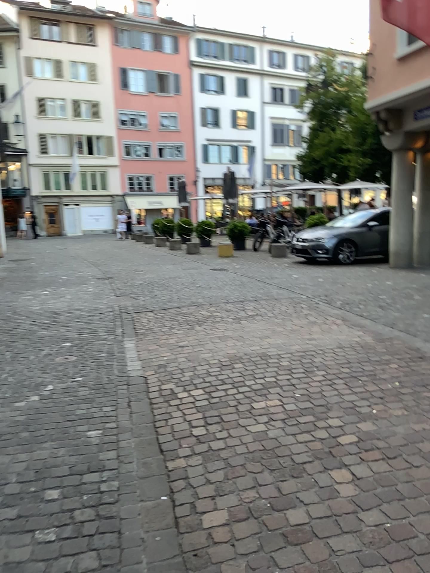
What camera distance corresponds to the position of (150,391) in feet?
12.3

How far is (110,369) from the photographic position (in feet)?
14.2

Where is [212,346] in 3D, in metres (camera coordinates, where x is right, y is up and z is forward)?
(-0.01, -0.67, 4.78)

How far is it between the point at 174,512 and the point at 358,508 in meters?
0.82

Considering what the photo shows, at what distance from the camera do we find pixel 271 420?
301 cm

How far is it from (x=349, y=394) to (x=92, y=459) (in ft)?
5.84

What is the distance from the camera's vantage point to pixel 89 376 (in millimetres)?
4148

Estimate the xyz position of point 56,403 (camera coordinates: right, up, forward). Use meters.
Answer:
(-1.18, -0.92, 3.54)

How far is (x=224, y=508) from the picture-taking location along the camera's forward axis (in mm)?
2170

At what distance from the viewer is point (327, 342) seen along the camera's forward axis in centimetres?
468

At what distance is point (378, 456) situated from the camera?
8.12 ft

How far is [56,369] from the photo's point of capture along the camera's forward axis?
14.3ft

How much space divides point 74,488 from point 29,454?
0.51 metres

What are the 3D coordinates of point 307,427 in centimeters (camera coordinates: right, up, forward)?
(56, -89, 287)

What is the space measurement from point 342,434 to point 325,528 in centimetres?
84

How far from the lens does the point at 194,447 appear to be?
2756mm

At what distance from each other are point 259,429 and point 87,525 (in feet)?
3.84
